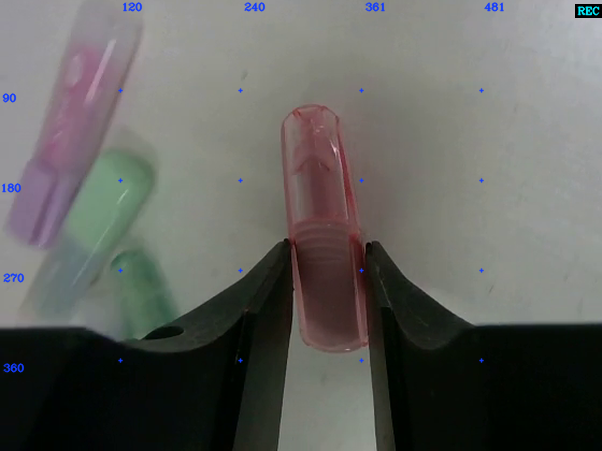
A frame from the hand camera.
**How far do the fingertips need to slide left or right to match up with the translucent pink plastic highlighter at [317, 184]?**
4 millimeters left

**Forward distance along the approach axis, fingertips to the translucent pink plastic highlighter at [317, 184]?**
15 millimeters

